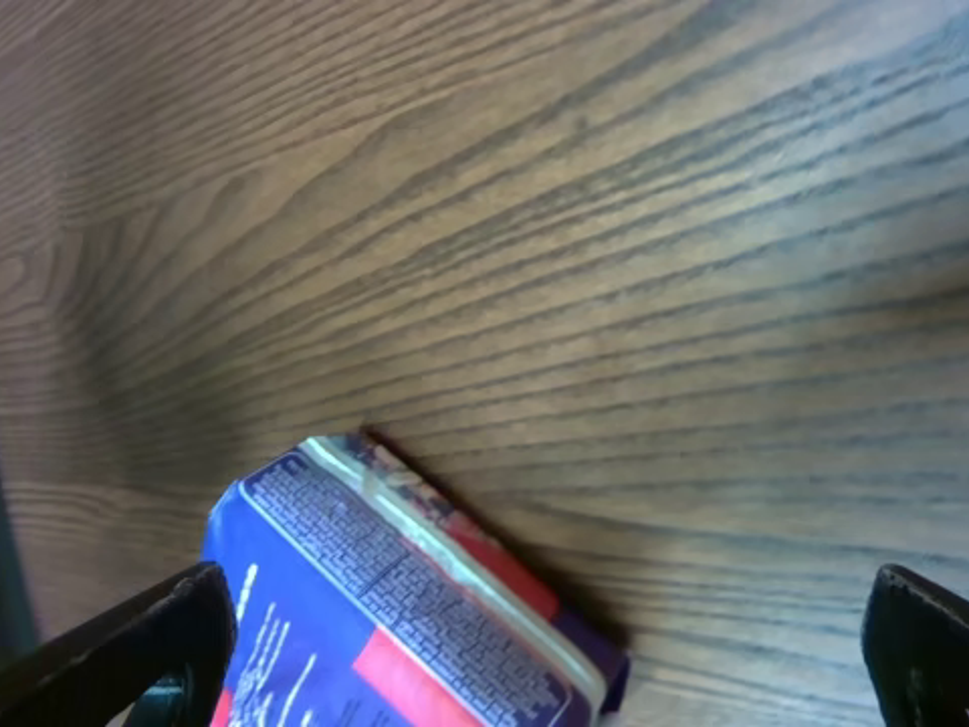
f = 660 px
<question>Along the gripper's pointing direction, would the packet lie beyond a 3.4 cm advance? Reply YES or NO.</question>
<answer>YES</answer>
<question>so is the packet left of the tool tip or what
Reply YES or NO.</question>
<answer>YES</answer>
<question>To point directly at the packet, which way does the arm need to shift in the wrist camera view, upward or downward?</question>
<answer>down</answer>
